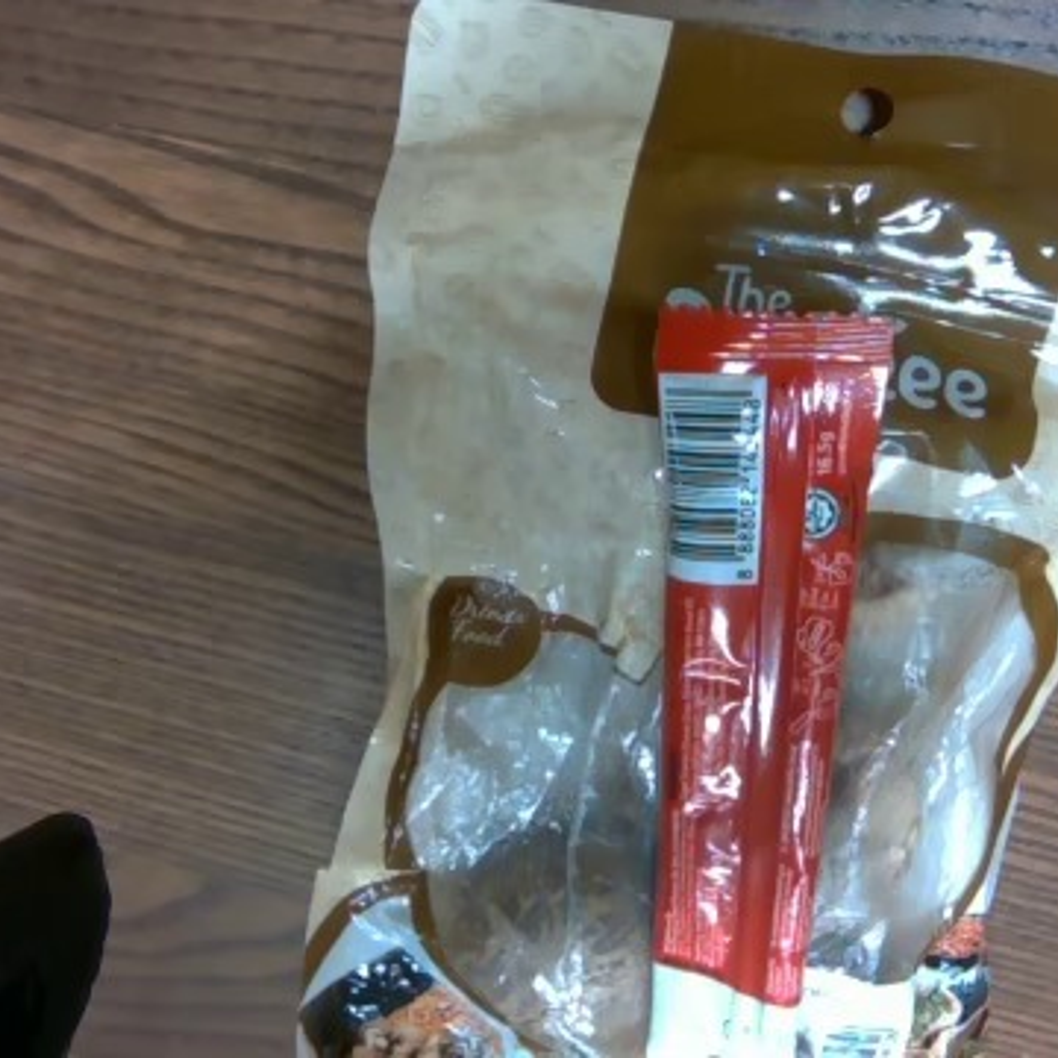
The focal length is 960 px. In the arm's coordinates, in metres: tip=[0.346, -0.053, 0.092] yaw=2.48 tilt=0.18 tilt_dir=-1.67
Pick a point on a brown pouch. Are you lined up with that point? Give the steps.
Brown pouch: pixel (527, 295)
Spot straight below the gripper: (626, 605)
Offset right in the image ≈ -0.018 m
Offset up in the image ≈ 0.051 m
Image right, in the arm's axes = (cos(yaw), sin(yaw)) = (cos(2.48), sin(2.48)) = (-0.789, 0.614)
Image up, in the arm's axes = (-sin(yaw), cos(yaw)) = (-0.614, -0.789)
Move = offset right * image right + offset up * image up = -0.018 * (-0.789, 0.614) + 0.051 * (-0.614, -0.789) = (-0.017, -0.051) m
New position = tip + move = (0.346, -0.053) + (-0.017, -0.051) = (0.329, -0.104) m
Distance to move = sqrt((-0.017)^2 + (-0.051)^2) = 0.054 m
Lined up (within 0.02 m)? 0.054 >= 0.02, so no
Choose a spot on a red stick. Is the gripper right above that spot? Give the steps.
Red stick: pixel (742, 677)
Spot straight below the gripper: (626, 605)
Offset right in the image ≈ 0.019 m
Offset up in the image ≈ -0.008 m
Image right, in the arm's axes = (cos(yaw), sin(yaw)) = (cos(2.48), sin(2.48)) = (-0.789, 0.614)
Image up, in the arm's axes = (-sin(yaw), cos(yaw)) = (-0.614, -0.789)
Move = offset right * image right + offset up * image up = 0.019 * (-0.789, 0.614) + (-0.008) * (-0.614, -0.789) = (-0.010, 0.018) m
New position = tip + move = (0.346, -0.053) + (-0.010, 0.018) = (0.336, -0.035) m
Distance to move = sqrt((-0.010)^2 + 0.018^2) = 0.021 m
Lined up (within 0.02 m)? 0.021 >= 0.02, so no
